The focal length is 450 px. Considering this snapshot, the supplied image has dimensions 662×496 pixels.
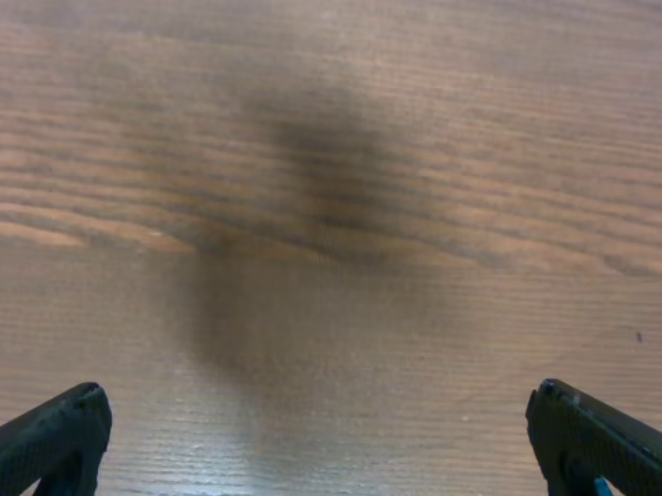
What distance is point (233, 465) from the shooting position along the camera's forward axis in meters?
0.217

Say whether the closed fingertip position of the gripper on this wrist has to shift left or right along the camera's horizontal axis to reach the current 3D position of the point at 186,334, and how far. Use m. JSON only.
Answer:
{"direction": "left", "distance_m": 0.073}

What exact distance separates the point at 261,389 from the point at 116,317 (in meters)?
0.085

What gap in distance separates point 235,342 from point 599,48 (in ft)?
1.048

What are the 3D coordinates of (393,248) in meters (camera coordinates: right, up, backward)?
(0.036, 0.000, -0.260)

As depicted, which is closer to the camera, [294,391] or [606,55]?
[294,391]

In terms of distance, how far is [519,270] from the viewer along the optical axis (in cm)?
26.4

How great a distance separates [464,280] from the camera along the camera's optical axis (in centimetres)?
25.8

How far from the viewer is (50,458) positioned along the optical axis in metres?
0.074

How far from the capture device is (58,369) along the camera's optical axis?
22.1 cm

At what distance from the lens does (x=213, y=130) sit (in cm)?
27.0

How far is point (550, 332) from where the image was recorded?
0.836 ft

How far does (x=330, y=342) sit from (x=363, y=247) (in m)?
0.057

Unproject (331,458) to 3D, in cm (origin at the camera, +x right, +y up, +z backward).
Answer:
(0.0, -10.5, -22.3)

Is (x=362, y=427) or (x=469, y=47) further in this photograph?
(x=469, y=47)

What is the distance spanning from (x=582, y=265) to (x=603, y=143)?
0.289ft

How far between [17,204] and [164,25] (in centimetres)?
14.5

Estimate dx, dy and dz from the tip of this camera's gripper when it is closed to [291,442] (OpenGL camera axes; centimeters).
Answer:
(-1.7, -6.4, -12.8)

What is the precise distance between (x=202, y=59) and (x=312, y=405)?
221 mm

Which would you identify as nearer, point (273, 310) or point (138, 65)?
point (273, 310)

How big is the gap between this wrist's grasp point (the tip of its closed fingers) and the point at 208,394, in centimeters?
14.9

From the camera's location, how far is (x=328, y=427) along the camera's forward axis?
22.7 cm

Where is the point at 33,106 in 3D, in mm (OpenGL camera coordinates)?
(-178, 85, -262)

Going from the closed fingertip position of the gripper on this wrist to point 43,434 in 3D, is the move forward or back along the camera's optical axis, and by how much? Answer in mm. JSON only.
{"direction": "back", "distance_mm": 24}

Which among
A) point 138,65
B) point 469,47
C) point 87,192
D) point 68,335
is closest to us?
point 68,335

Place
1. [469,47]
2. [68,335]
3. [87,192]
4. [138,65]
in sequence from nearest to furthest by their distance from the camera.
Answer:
[68,335], [87,192], [138,65], [469,47]

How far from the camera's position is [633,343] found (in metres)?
0.258
